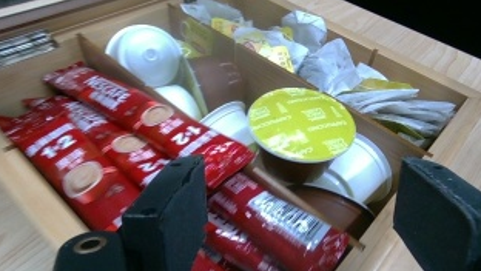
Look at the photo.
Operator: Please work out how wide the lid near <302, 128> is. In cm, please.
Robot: Maybe 5.1 centimetres.
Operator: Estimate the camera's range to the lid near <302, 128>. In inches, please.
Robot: 6.3 inches.
